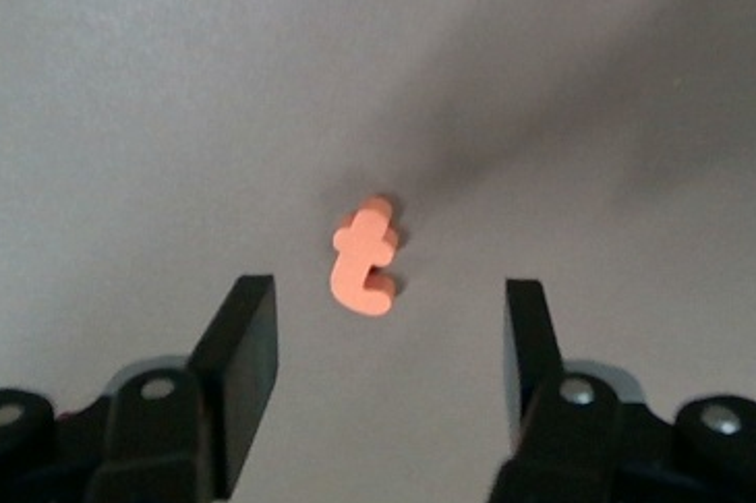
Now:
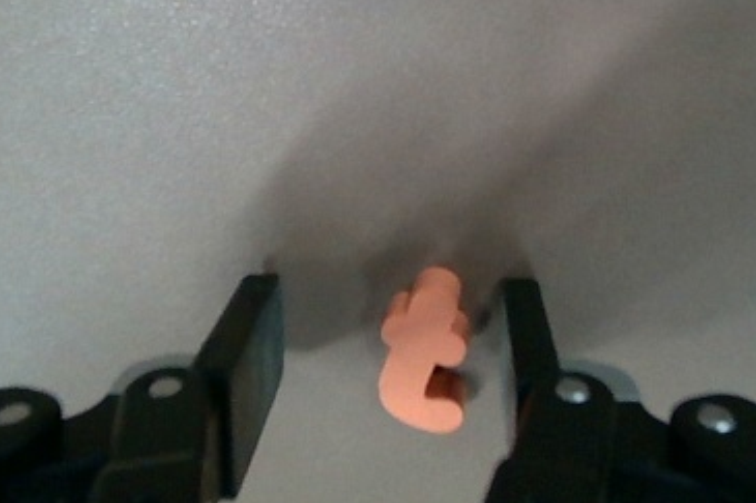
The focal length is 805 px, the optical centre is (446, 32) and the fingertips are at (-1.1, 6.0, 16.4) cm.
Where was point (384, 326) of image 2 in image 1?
[335, 237]
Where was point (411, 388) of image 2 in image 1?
[353, 282]
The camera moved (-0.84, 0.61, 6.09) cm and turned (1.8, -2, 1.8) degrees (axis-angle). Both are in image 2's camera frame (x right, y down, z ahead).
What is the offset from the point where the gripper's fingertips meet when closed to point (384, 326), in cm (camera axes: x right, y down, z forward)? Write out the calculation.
In image 1: (335, 237)
Lens distortion: small
With the camera's turn undone = (335, 237) rotated by (-1.8, 2, -1.8) degrees = (370, 266)
Shift in y = 266 − 326 = -60 px
Pixels from centre = 266 − 32 = 234 px
Depth = (focal length × move down − pixels from centre × move ahead) / shift = (805 × 0.61 − 234 × 6.09) / (-60) = (491.05 − 1425.06) / (-60) = -934.01 / (-60) = 15.6 cm
Right of the camera = (x − centre x) × depth / focal length = (384 − 446) × 15.6 / 805 = -1.2 cm
Down from the camera = (y − centre y) × depth / focal length = (326 − 32) × 15.6 / 805 = 5.7 cm
Offset = (right, down, depth) − fingertips = (-1.2, 5.7, 15.6) − (-1.1, 6.0, 16.4) = (-0.1, -0.3, -0.8) cm
Between the fingers? yes
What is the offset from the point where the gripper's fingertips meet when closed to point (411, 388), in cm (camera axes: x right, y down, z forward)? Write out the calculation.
In image 1: (353, 282)
Lens distortion: small
With the camera's turn undone = (353, 282) rotated by (-1.8, 2, -1.8) degrees = (389, 312)
Shift in y = 312 − 388 = -76 px
Pixels from centre = 312 − 32 = 280 px
Depth = (focal length × move down − pixels from centre × move ahead) / shift = (805 × 0.61 − 280 × 6.09) / (-76) = (491.05 − 1705.2) / (-76) = -1214.15 / (-76) = 16.0 cm
Right of the camera = (x − centre x) × depth / focal length = (411 − 446) × 16.0 / 805 = -0.7 cm
Down from the camera = (y − centre y) × depth / focal length = (388 − 32) × 16.0 / 805 = 7.1 cm
Offset = (right, down, depth) − fingertips = (-0.7, 7.1, 16.0) − (-1.1, 6.0, 16.4) = (0.4, 1.1, -0.4) cm
Between the fingers? maybe
